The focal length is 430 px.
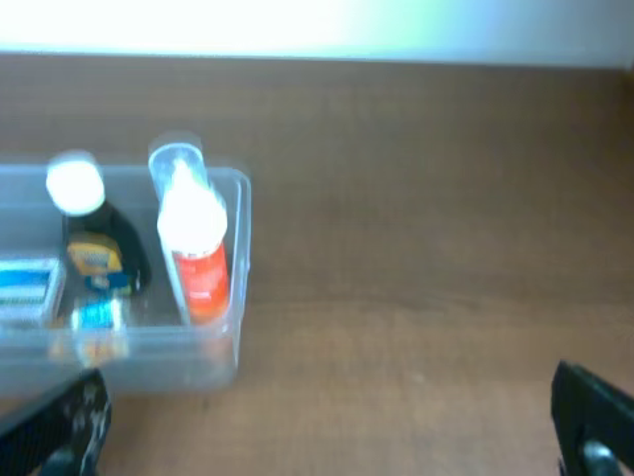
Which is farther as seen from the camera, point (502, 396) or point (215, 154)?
point (215, 154)

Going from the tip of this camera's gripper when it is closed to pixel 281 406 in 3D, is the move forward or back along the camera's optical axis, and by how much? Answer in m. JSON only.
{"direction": "forward", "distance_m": 0.203}

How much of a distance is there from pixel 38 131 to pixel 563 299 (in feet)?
1.860

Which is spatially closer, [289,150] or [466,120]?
[289,150]

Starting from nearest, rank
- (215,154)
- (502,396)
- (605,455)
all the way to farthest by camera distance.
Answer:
(605,455)
(502,396)
(215,154)

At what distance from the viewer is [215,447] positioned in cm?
27.8

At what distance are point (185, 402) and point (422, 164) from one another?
0.342 metres

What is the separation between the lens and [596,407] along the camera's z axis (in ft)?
0.252

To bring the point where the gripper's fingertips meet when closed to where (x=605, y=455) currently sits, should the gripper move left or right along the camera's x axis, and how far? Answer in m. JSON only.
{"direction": "right", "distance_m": 0.049}

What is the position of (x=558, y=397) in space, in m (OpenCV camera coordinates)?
(0.047, 0.031, 0.084)

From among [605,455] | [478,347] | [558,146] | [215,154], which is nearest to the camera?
[605,455]

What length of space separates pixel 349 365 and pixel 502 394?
114 millimetres

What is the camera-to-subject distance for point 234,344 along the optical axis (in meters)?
0.268

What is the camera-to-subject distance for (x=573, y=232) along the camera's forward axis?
0.428m

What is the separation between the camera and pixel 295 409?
298 millimetres

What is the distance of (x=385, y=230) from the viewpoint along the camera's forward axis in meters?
0.412

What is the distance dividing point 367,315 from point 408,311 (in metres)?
0.035

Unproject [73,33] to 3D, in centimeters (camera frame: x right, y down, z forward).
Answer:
(-33.1, -27.7, 57.2)

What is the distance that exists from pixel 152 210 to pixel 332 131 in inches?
10.34

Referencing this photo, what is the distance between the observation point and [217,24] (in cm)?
58.1

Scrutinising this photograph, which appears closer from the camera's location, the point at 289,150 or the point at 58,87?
the point at 289,150

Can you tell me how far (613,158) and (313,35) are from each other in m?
0.418

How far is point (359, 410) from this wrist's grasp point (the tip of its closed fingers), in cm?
22.5

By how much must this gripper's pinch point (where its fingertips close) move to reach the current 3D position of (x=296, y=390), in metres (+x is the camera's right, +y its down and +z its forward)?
(-0.014, 0.075, 0.212)

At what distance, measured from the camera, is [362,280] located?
373 mm

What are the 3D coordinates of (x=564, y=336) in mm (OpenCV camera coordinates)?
(202, 80, 349)

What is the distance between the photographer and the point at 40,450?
67mm
